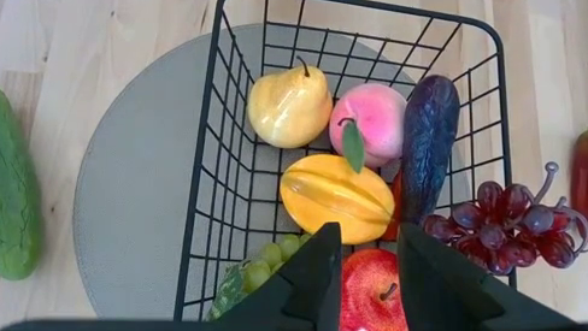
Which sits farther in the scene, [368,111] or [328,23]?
[328,23]

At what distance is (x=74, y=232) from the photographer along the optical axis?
0.34 m

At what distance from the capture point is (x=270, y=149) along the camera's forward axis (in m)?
0.38

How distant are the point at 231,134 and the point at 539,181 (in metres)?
0.33

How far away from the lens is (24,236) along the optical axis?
0.31 meters

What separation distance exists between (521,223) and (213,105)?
0.28 m

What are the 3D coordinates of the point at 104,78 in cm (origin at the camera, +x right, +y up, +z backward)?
(-17.8, 8.1, -38.6)

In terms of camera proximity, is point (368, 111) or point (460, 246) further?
point (368, 111)

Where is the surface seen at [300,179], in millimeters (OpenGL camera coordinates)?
(6, -12, -331)

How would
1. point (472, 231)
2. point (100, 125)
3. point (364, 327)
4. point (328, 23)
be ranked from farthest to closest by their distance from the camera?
point (328, 23) > point (100, 125) > point (364, 327) > point (472, 231)

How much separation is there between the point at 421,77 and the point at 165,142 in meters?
0.26

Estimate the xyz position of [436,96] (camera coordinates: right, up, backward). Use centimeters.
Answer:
(11.3, 5.4, -30.3)

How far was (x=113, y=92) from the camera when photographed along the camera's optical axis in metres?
0.38

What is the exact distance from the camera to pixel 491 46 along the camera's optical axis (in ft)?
1.48

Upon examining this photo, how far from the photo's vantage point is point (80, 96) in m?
0.38

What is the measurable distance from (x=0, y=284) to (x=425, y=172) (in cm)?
36.0

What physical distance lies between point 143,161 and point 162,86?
0.252 ft

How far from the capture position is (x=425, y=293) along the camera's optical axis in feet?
0.26

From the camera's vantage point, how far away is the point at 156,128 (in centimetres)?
37.5

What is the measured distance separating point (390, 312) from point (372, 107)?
170 mm

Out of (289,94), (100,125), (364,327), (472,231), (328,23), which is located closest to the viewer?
(472,231)

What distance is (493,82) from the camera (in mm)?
437

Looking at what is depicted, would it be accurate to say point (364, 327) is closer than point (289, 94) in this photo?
Yes
